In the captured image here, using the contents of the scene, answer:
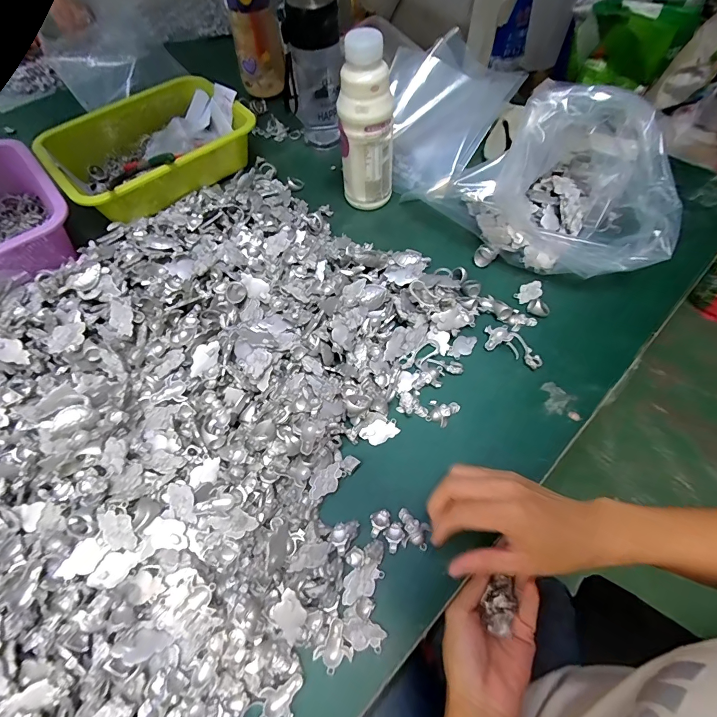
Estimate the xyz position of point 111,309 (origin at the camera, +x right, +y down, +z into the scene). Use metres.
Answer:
(-0.238, -0.047, 0.378)

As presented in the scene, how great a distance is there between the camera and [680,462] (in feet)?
3.670

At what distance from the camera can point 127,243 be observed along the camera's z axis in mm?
418

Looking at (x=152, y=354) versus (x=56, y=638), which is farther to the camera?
(x=152, y=354)

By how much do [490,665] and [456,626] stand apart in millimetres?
34

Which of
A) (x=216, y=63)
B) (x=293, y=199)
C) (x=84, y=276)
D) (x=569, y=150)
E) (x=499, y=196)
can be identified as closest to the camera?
(x=84, y=276)

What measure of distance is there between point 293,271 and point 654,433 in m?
1.236

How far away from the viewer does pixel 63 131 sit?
1.893 ft

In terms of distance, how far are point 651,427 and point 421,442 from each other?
1.132m

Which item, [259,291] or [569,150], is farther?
[569,150]

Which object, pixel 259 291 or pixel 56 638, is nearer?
pixel 56 638

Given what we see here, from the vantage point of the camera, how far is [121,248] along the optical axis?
419 millimetres

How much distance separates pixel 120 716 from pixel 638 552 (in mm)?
378

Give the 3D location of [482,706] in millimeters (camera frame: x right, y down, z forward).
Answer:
(92, 256, 288)

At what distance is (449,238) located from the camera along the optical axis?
0.522m

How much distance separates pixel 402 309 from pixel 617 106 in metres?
0.316

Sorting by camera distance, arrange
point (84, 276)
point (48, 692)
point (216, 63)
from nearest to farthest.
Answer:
point (48, 692) → point (84, 276) → point (216, 63)

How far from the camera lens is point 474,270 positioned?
501 millimetres

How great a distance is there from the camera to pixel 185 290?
1.297 feet

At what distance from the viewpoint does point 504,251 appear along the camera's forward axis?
0.500 meters

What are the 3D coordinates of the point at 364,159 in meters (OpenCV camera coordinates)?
(0.008, -0.250, 0.492)

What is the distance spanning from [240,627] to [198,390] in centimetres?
19.7

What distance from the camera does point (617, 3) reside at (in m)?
1.219
